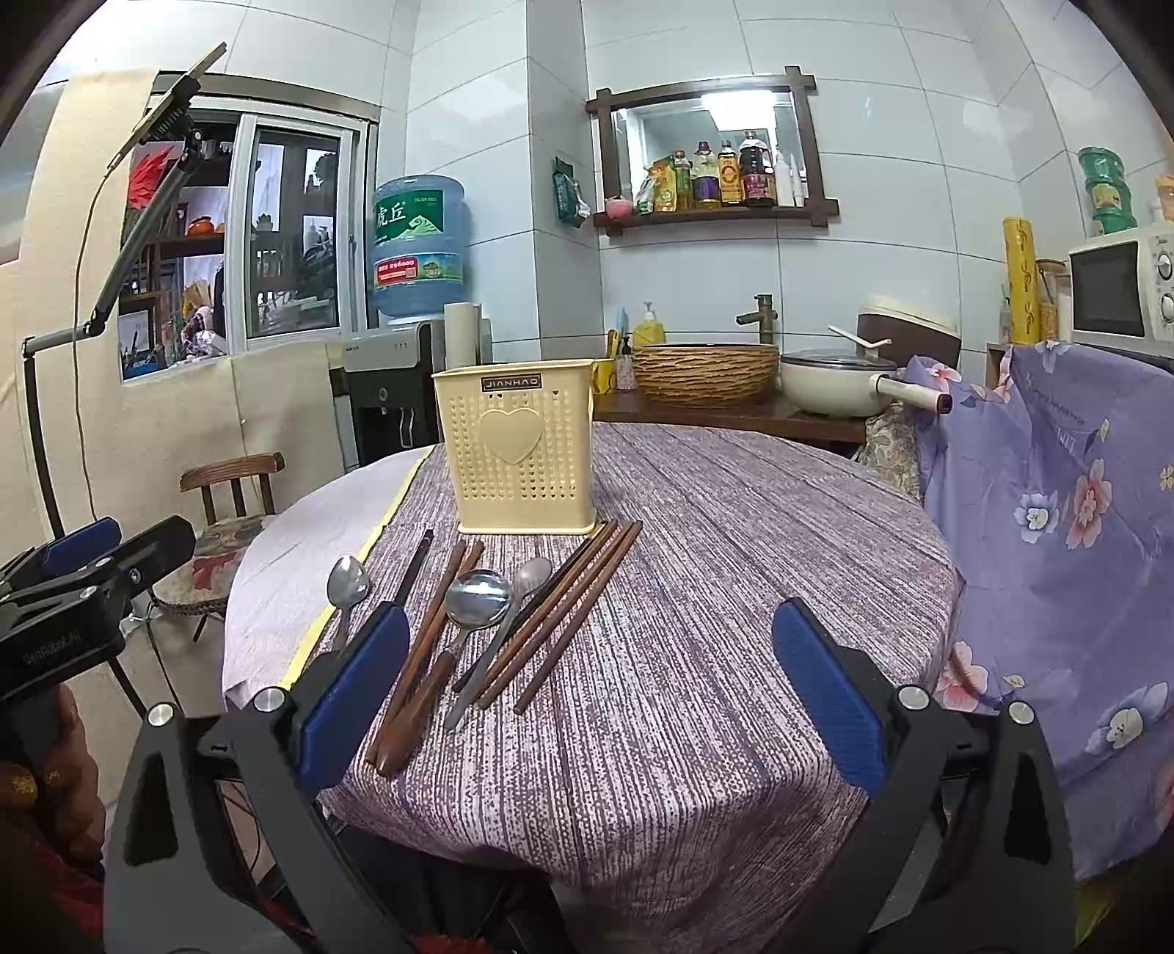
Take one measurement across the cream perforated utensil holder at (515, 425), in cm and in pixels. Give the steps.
Real span ~ 13.2 cm
Opposite edges: (446, 453), (590, 446)
Span in the image = sqrt((590 - 446)**2 + (453 - 446)**2) = 144 px
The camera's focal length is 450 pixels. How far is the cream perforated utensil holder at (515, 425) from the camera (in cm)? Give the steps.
Depth = focal length * real span / span in the image = 450 * 13.2 / 144 = 41.2 cm
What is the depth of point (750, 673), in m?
0.220
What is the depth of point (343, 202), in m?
1.015
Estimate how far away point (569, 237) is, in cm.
121.0
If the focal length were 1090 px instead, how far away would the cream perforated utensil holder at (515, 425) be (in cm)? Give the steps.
Depth = focal length * real span / span in the image = 1090 * 13.2 / 144 = 99.9 cm
